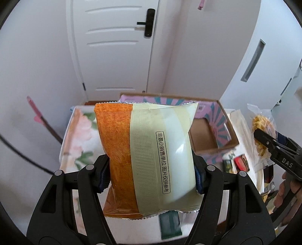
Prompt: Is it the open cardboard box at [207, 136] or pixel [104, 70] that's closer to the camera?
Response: the open cardboard box at [207, 136]

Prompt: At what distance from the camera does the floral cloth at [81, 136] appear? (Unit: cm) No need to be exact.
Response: 31 cm

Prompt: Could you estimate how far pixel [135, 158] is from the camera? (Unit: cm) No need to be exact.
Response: 8 cm

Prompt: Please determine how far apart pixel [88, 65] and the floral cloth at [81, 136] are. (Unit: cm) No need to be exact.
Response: 98 cm

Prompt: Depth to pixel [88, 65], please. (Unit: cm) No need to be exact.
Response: 99 cm

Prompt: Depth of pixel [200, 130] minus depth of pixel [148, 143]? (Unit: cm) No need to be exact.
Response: 29 cm

